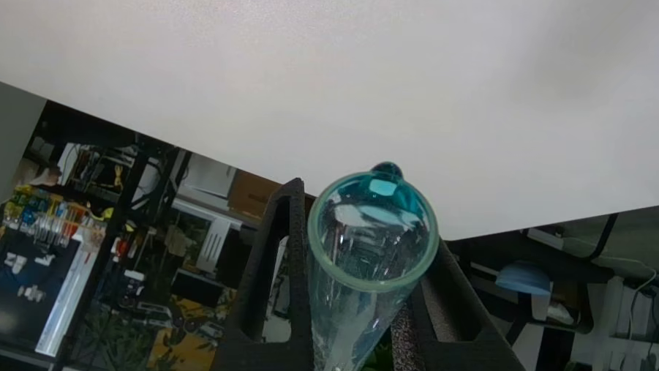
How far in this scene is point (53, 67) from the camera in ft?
1.19

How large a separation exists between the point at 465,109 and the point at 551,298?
7.750 feet

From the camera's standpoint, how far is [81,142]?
1.73 metres

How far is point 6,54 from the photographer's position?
367mm

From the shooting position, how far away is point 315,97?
0.28 meters

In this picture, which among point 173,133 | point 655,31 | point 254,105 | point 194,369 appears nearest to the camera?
point 655,31

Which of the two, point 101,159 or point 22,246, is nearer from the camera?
point 101,159

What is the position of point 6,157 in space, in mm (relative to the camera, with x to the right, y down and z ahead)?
(-551, -48, 776)

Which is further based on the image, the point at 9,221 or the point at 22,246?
the point at 22,246

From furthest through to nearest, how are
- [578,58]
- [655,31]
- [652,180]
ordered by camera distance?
[652,180]
[578,58]
[655,31]

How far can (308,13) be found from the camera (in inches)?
7.95

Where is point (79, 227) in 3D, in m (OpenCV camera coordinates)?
(-1.240, 0.209, 2.258)

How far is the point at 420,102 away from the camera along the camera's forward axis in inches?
9.58

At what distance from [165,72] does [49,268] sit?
4.32m

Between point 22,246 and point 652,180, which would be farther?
point 22,246

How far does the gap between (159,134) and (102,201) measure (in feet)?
5.68

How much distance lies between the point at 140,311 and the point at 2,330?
215.6 centimetres

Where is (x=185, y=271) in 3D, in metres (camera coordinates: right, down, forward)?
(-0.879, 0.522, 2.806)

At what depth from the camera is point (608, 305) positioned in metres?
3.06

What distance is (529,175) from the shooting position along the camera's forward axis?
282 millimetres

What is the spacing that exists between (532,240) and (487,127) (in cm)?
186.6

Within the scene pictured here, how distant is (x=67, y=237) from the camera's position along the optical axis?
2.28 m

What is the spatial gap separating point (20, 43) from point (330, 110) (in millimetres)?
240
